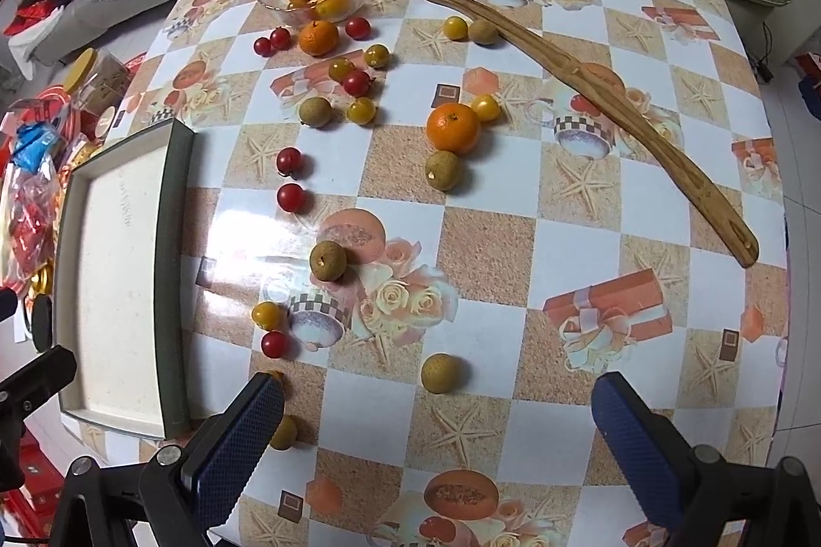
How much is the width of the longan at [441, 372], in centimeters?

2.6 centimeters

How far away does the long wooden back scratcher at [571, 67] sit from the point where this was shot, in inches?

10.3 inches

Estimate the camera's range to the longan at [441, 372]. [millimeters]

223 millimeters

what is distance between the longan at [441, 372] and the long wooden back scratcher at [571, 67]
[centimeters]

26.4 centimeters

